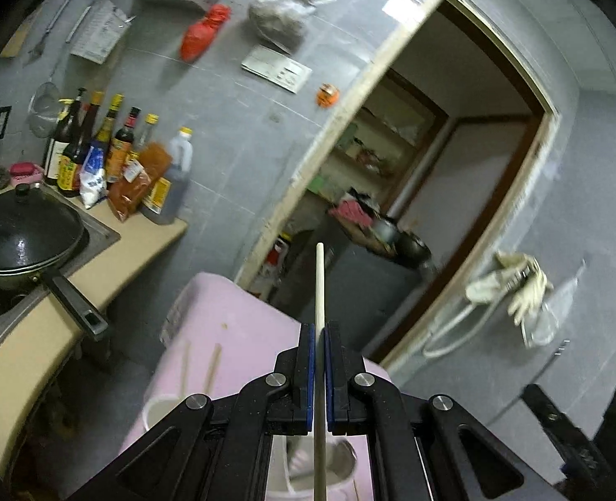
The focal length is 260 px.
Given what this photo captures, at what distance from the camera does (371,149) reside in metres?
1.926

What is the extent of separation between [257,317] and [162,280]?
46.8cm

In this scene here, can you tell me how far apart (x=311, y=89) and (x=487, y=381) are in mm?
1080

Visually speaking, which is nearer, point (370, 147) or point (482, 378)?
point (482, 378)

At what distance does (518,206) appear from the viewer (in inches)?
29.12

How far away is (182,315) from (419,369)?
97.6 cm

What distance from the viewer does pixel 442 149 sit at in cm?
169.1

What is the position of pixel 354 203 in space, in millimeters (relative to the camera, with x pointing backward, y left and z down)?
(-1836, -338, -345)

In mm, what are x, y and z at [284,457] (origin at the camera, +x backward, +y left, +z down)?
(-169, 23, 180)

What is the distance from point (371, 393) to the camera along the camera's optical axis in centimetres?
6.8

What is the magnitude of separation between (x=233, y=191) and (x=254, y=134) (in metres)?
0.168

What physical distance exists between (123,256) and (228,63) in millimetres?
554

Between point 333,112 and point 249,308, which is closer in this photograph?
point 249,308

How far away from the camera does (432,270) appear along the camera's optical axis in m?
1.196

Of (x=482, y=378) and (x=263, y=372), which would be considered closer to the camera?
(x=263, y=372)

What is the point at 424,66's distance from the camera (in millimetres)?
1476

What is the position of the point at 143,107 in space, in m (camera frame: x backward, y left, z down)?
(-0.545, 0.481, -0.425)

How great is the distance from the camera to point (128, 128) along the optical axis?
52.6 cm

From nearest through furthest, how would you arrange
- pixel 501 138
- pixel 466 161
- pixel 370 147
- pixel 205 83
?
pixel 205 83
pixel 501 138
pixel 466 161
pixel 370 147

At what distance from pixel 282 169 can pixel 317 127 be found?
0.492 feet

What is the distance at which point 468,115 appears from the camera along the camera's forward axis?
4.872 feet

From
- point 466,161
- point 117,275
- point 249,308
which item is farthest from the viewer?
point 466,161

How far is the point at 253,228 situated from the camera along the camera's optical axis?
72.7 centimetres
